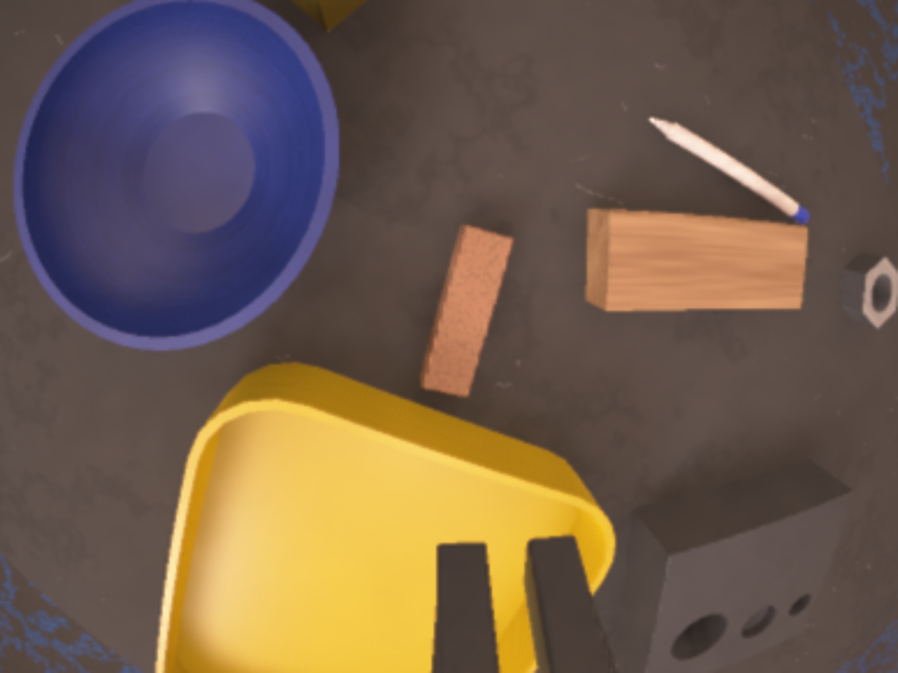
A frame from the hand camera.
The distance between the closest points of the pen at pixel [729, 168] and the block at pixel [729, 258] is 0.007 m.
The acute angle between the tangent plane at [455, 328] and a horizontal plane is 0 degrees.
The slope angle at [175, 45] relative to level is 52 degrees.
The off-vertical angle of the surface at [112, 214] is 50 degrees.
